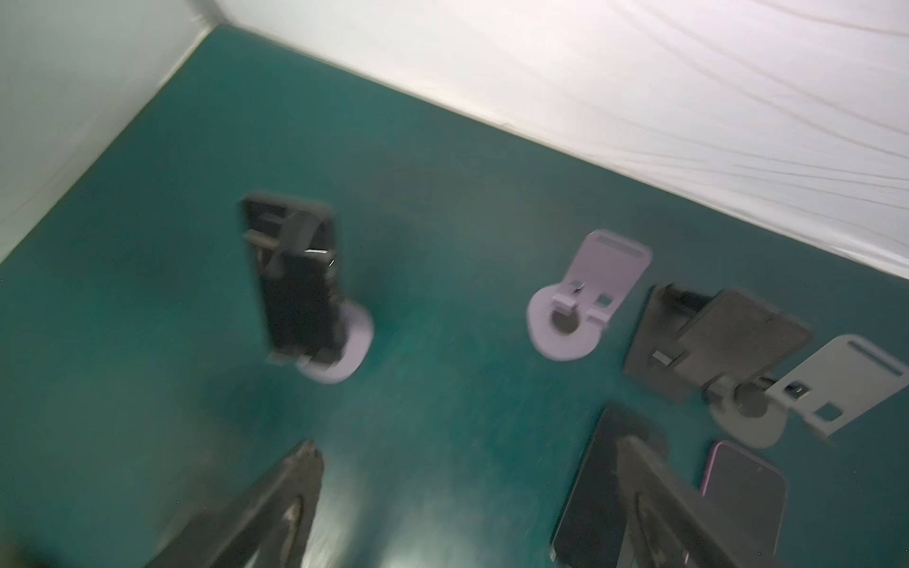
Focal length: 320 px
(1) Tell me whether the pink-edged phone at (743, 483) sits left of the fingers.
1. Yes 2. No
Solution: 2
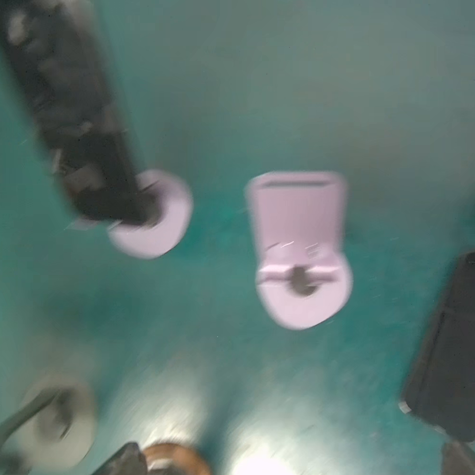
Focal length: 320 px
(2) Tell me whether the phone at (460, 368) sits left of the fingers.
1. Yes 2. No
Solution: 2
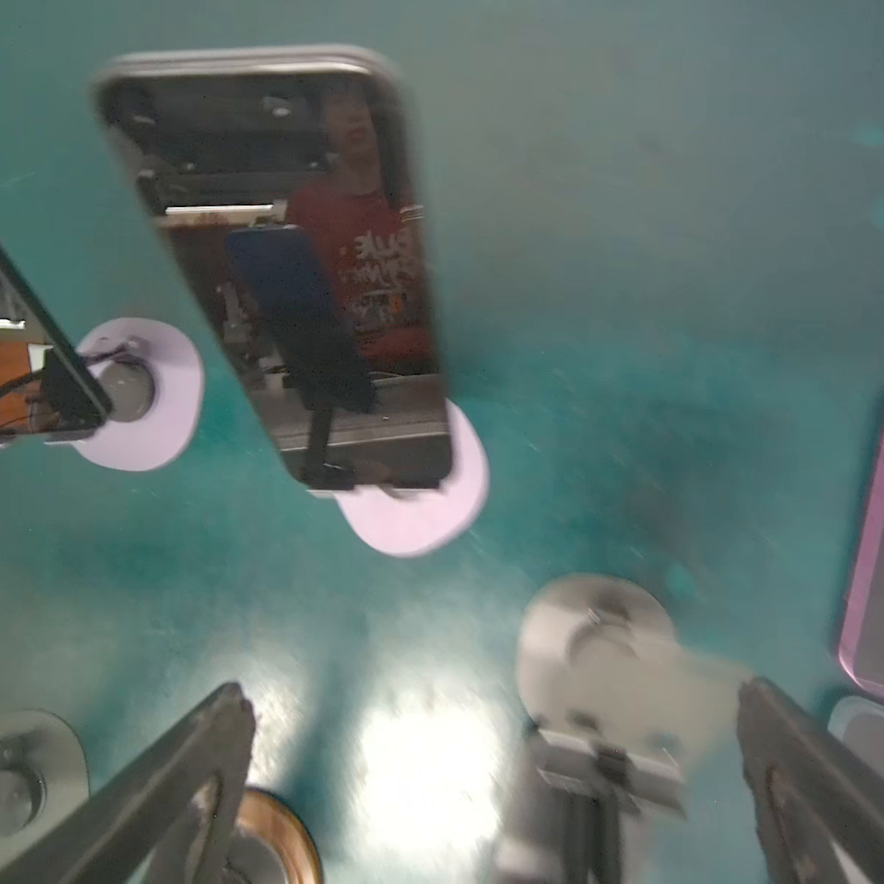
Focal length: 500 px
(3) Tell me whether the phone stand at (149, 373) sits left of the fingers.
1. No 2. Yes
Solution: 2
